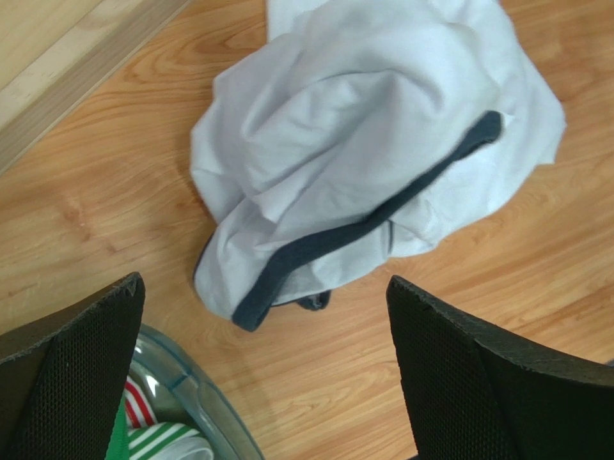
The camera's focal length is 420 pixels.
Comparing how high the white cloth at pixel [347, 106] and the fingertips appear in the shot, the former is higher.
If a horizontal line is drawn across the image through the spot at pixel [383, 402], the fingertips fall above it.
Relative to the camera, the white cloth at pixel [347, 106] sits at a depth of 20.0 cm.
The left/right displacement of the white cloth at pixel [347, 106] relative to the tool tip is 3.9 cm to the right.
